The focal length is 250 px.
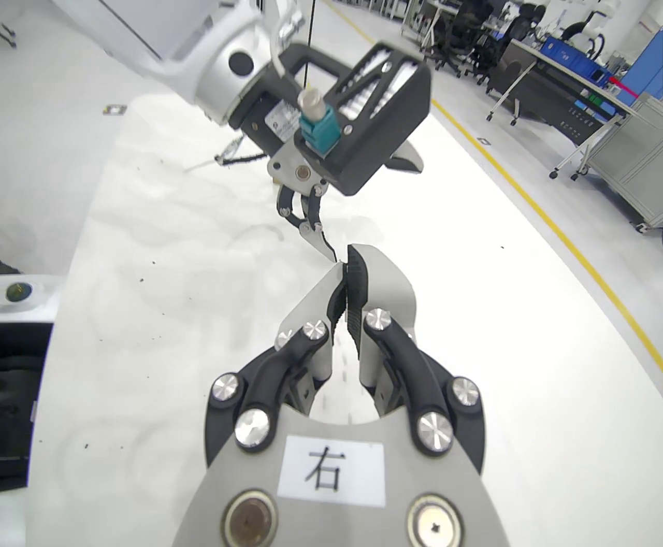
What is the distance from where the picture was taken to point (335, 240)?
0.955ft

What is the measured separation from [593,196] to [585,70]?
1103mm

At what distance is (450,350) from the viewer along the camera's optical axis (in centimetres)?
23.2

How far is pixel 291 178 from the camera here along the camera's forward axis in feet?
0.667

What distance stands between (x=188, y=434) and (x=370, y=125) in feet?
0.747

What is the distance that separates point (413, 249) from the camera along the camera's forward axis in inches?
11.83

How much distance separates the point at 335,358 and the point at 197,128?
42.0 centimetres

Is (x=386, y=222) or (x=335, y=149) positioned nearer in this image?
(x=335, y=149)

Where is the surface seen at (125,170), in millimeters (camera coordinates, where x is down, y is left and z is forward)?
(-126, 286, 313)

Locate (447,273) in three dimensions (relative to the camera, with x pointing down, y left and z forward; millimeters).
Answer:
(11, -131, 288)

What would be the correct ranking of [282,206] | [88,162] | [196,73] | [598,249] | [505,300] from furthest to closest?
[598,249], [88,162], [505,300], [282,206], [196,73]

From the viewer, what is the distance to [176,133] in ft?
1.234

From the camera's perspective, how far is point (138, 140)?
13.96 inches

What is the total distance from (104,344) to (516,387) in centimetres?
36.5

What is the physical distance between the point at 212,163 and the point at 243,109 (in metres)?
0.208

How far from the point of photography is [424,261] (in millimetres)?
291

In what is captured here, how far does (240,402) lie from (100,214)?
0.331 metres

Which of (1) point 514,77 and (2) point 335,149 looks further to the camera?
(1) point 514,77

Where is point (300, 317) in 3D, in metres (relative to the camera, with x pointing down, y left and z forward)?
(0.021, 0.014, 0.095)

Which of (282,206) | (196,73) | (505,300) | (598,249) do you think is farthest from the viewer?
(598,249)

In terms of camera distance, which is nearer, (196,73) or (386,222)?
(196,73)

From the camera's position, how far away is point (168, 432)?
166 mm

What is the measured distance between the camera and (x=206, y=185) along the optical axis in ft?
1.035
